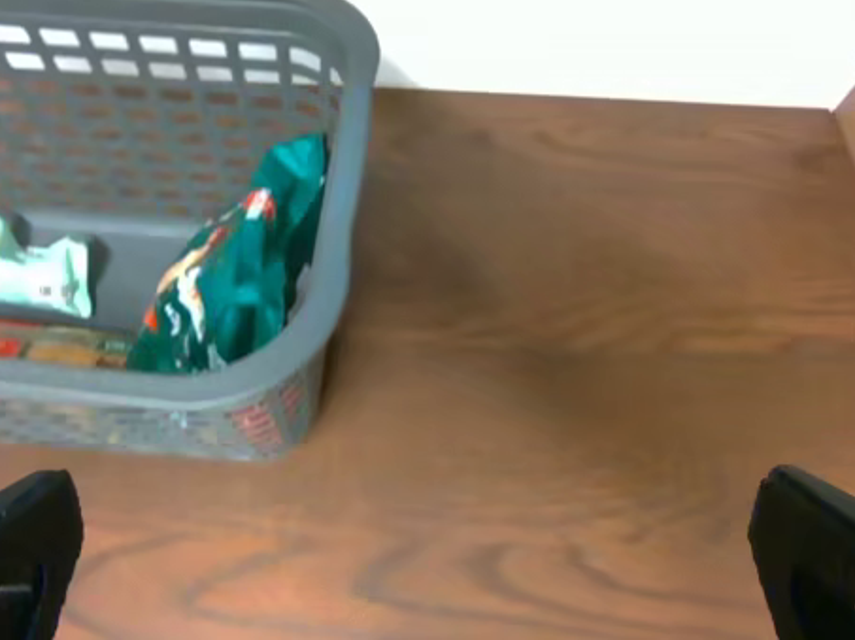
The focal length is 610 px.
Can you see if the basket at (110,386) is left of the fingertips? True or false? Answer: true
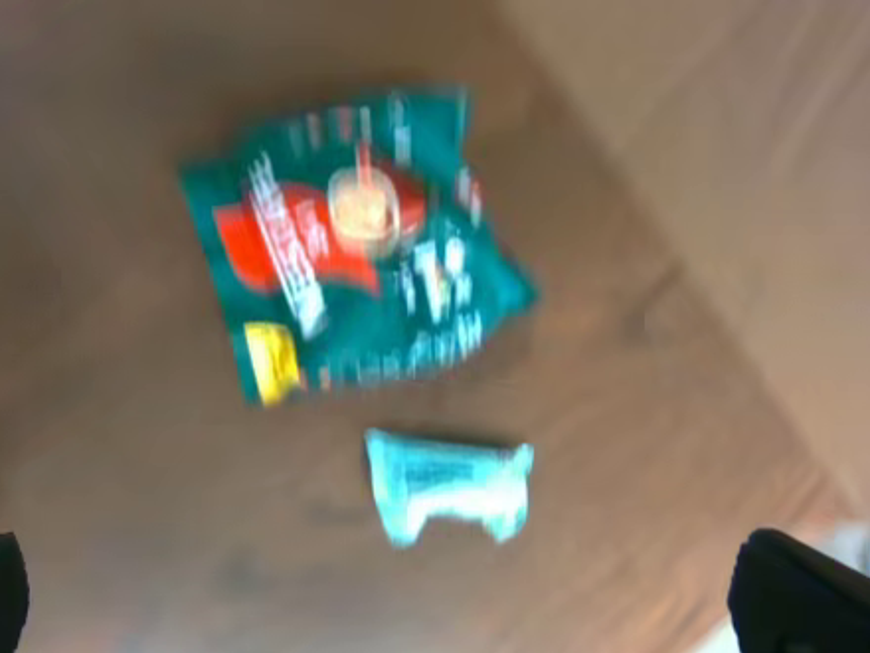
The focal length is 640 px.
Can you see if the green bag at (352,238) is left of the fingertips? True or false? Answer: true
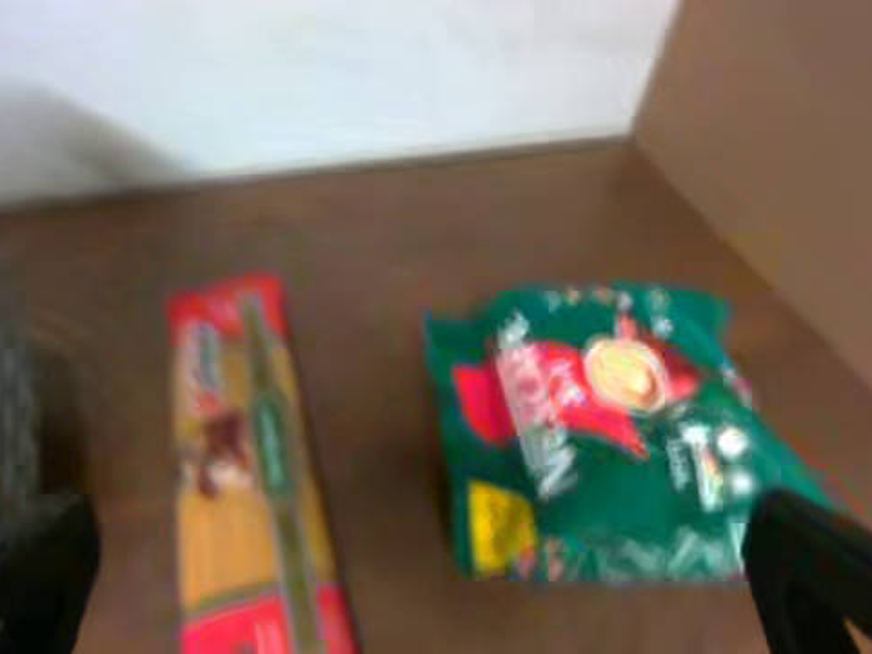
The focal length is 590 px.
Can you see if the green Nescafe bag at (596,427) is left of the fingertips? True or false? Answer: false
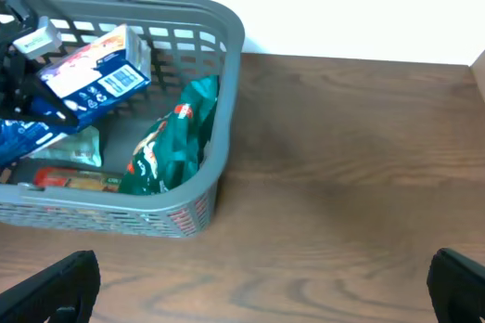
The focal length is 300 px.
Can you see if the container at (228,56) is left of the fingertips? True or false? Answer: true
